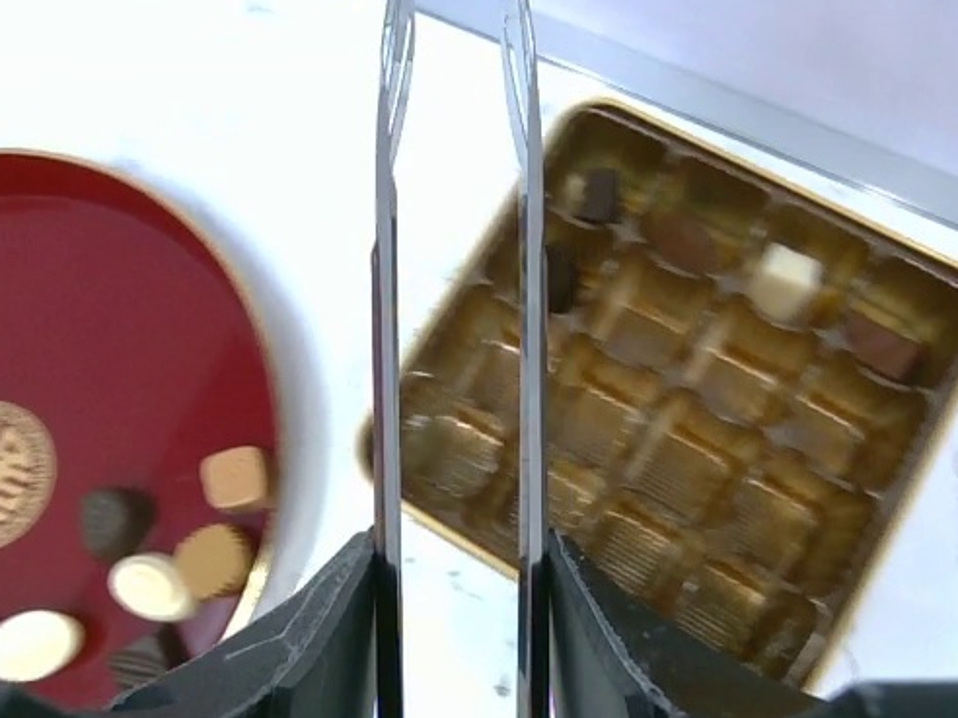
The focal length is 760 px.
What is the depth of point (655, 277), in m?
0.31
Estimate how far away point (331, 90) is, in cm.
37.7
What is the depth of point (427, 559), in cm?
32.6
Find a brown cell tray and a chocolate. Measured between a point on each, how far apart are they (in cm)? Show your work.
Brown cell tray: at (736, 458), depth ≈ 30.6 cm
Chocolate: at (117, 516), depth ≈ 31.9 cm
Gap in the image plane ≈ 25.7 cm
Depth gap = 31.9 - 30.6 = 1.3 cm
Total distance = √(gap in the image plane² + depth gap²) = √(25.7² + 1.3²) = 25.7 cm
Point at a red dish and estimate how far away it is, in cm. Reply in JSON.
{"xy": [36, 300], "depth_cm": 36.1}
